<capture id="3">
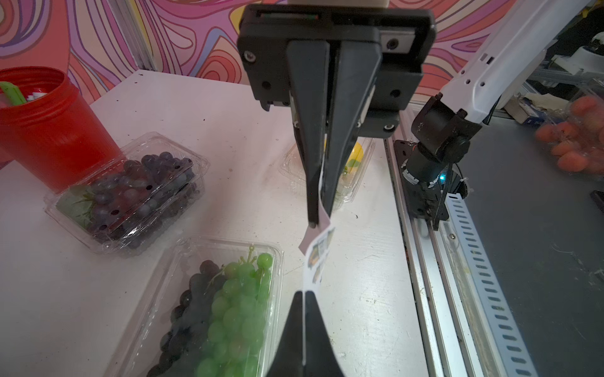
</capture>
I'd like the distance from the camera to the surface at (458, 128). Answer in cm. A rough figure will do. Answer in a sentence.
Along the camera's viewing axis, the surface at (458, 128) is 32 cm out.
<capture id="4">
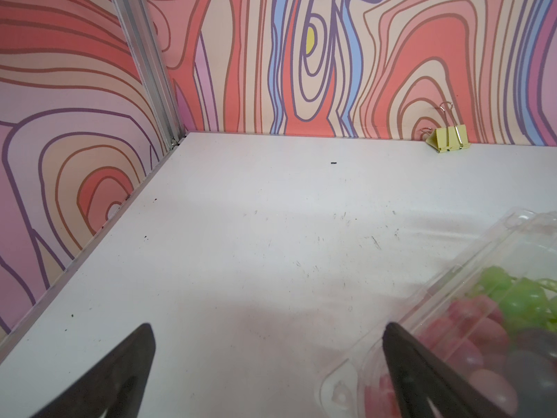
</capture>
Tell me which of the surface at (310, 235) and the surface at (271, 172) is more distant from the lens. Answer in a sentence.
Depth comparison of the surface at (310, 235) and the surface at (271, 172): the farther is the surface at (271, 172).
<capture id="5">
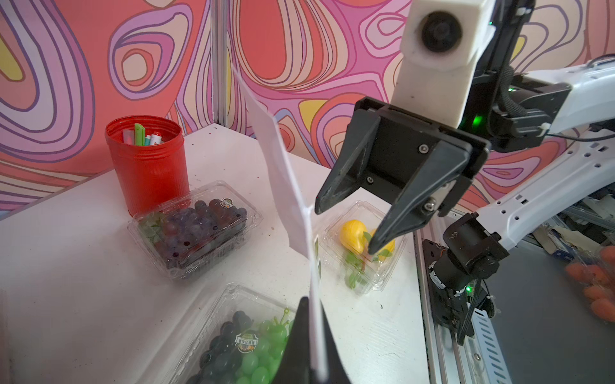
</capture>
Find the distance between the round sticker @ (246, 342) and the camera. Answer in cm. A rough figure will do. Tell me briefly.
The depth at the round sticker @ (246, 342) is 24 cm.
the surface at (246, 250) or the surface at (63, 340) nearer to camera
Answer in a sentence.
From the camera's viewpoint, the closer of the surface at (246, 250) and the surface at (63, 340) is the surface at (63, 340).
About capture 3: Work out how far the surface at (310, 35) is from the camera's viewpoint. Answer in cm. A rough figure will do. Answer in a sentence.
Along the camera's viewing axis, the surface at (310, 35) is 10 cm out.
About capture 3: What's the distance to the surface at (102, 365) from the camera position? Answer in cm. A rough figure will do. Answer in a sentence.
Judging by eye, the surface at (102, 365) is 23 cm from the camera.
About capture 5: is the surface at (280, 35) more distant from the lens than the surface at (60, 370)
yes
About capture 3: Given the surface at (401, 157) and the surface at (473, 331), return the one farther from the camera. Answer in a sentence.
Between the surface at (401, 157) and the surface at (473, 331), the greater distance from the camera belongs to the surface at (401, 157).
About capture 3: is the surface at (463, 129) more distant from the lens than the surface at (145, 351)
yes
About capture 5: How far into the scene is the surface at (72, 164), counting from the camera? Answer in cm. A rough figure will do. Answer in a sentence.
The camera sees the surface at (72, 164) at a depth of 44 cm.
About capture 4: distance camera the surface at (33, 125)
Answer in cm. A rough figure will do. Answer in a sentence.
Measured from the camera, the surface at (33, 125) is 24 cm away.
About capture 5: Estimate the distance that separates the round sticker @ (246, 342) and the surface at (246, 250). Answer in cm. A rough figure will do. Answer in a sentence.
The actual distance between the round sticker @ (246, 342) and the surface at (246, 250) is close to 18 cm.
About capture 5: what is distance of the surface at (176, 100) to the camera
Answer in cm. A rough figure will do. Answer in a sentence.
Relative to the camera, the surface at (176, 100) sits at a depth of 62 cm.
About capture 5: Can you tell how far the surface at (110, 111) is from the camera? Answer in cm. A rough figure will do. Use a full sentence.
The distance between the camera and the surface at (110, 111) comes out to 47 cm.
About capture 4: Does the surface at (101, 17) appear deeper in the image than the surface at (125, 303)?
yes
